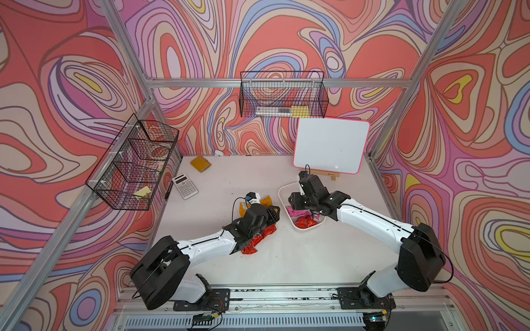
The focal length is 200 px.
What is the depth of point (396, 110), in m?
1.005
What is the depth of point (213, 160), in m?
1.228
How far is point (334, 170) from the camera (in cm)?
106.9
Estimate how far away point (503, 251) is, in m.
0.572
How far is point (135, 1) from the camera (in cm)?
70.7
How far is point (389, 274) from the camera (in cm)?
53.8
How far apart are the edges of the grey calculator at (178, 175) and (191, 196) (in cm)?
15.6
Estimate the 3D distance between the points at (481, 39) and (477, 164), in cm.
39.3
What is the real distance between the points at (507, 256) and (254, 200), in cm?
76.1
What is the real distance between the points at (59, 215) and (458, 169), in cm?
125.2
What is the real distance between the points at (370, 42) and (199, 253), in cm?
97.4
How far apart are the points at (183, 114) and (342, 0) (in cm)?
83.5
